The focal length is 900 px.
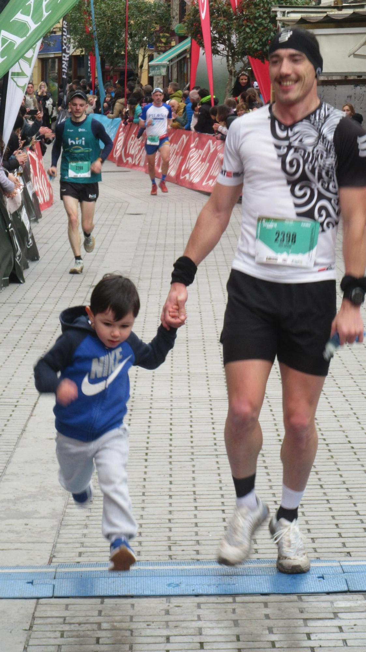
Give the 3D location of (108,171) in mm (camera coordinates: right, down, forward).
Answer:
(-1922, -3966, 23094)

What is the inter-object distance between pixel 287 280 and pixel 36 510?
1700 mm

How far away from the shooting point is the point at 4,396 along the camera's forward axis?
5.93 metres

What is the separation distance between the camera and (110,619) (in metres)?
3.18

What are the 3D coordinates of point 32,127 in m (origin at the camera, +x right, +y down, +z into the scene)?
(-2.38, -3.12, 14.20)

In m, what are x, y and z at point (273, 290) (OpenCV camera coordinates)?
(0.33, -0.13, 3.30)

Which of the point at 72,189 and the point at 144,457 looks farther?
the point at 72,189

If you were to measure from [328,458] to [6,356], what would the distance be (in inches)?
117

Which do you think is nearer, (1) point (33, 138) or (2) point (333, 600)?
(2) point (333, 600)

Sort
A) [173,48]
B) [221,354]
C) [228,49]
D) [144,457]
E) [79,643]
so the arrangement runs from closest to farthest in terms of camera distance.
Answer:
1. [79,643]
2. [144,457]
3. [221,354]
4. [228,49]
5. [173,48]

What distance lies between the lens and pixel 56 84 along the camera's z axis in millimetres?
46281

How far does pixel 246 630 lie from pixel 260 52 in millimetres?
18233

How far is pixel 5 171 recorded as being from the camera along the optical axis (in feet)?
30.8

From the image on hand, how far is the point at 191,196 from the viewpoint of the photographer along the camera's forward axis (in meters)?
17.3

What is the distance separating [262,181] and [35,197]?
10479 mm

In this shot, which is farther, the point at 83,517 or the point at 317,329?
the point at 83,517

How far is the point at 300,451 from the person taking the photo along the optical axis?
3486mm

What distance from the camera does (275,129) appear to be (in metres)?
3.27

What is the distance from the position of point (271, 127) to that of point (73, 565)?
1839 millimetres

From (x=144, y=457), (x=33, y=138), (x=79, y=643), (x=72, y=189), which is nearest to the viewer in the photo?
(x=79, y=643)

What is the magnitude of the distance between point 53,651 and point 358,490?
1931 mm

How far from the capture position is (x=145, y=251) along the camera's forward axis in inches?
443

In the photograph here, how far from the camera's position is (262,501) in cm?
415
